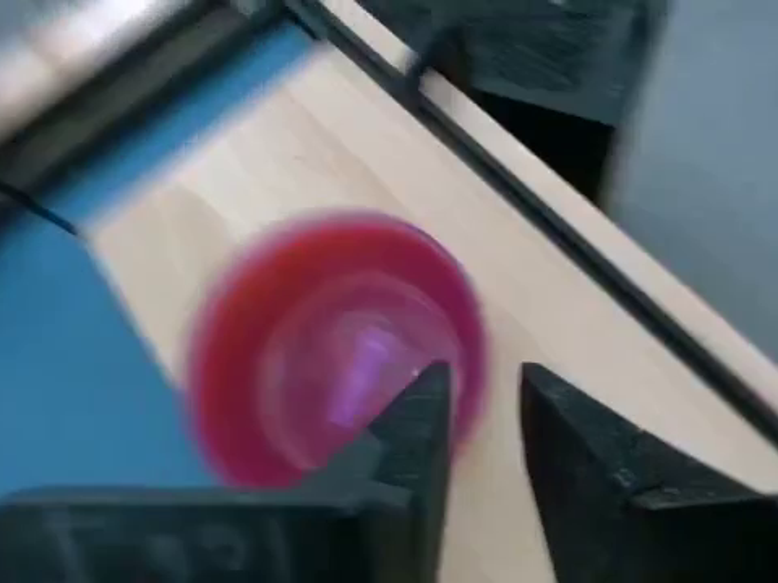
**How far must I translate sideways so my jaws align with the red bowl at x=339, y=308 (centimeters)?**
Left by 5 cm.

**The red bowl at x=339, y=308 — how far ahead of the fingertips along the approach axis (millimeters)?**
Approximately 127 mm.

